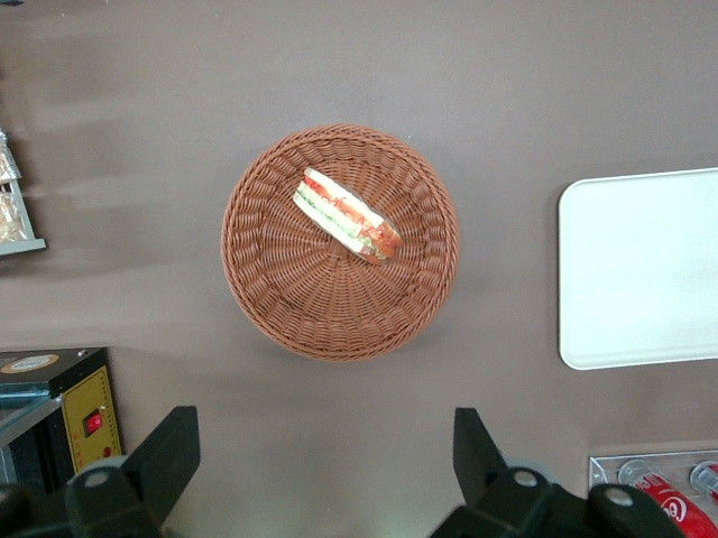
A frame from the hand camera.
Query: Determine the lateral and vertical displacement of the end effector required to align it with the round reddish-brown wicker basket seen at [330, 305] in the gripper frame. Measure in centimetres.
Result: 2.8 centimetres left, then 6.0 centimetres down
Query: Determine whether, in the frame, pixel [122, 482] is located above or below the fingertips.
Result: below
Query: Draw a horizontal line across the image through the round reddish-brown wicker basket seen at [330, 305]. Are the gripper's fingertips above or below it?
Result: below
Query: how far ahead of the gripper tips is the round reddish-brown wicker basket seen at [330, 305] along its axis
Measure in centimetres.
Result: 42.5 centimetres
